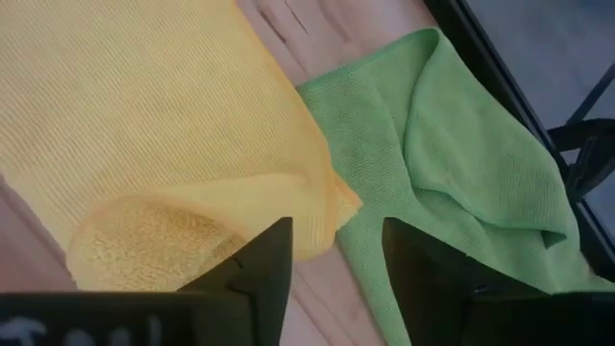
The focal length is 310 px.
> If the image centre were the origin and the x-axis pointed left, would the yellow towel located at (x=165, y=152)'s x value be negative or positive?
positive
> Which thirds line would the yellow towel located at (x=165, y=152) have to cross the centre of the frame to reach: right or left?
right
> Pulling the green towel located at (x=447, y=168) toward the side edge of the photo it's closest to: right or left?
right
